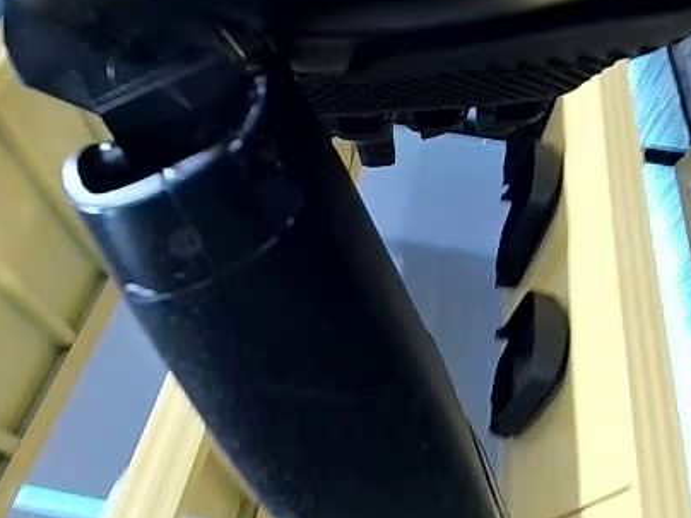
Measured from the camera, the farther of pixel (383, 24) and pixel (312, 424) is pixel (312, 424).
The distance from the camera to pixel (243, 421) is 0.08 m.
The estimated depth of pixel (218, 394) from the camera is 0.08 m.
